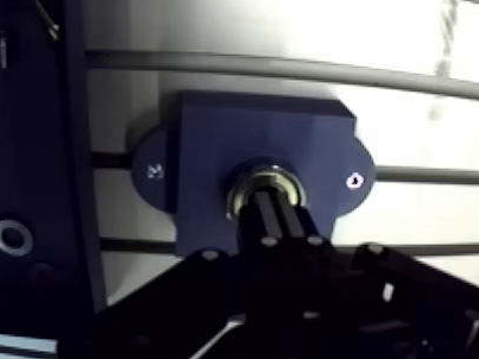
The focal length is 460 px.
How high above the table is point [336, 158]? It's 2.4cm up.
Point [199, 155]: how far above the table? It's 2.5cm up.
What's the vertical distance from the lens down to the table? The camera is at 19.9cm.
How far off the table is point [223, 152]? Its height is 2.5cm.
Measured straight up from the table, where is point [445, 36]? Its height is 0.0cm.
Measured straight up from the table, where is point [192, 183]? It's 2.5cm up.
